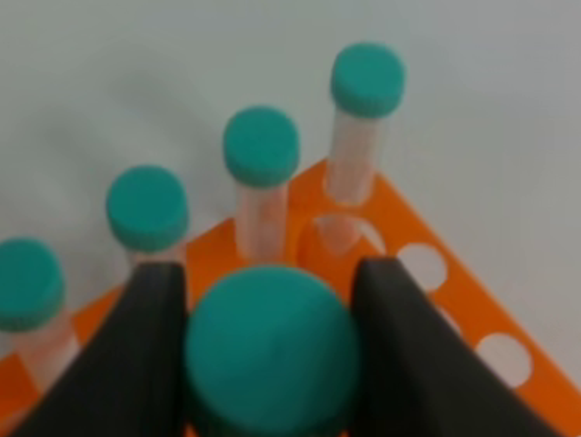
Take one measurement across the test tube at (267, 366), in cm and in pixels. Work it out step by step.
Actual size ≈ 1.9 cm
Edges: (185, 366), (359, 366)
Apparent size = 359 − 185 = 174 px
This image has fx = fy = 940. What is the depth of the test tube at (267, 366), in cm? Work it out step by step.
Distance = focal length × actual size / apparent size = 940 × 1.9 / 174 = 10.3 cm
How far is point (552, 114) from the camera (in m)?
0.42
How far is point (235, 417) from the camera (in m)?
0.10
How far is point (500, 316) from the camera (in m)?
0.35
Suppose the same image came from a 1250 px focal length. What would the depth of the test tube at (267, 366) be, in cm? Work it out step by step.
Distance = focal length × actual size / apparent size = 1250 × 1.9 / 174 = 13.6 cm
